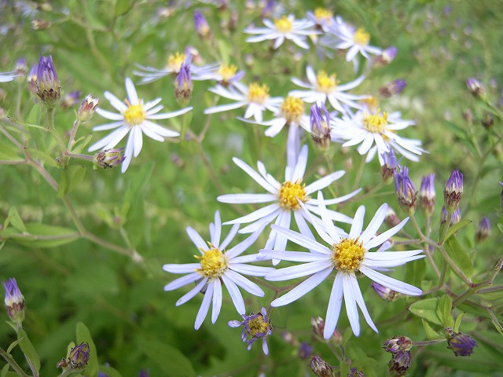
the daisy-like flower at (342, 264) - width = 0.03m.
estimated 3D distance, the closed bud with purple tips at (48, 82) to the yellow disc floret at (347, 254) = 0.07m.
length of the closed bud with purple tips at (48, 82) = 0.01m.
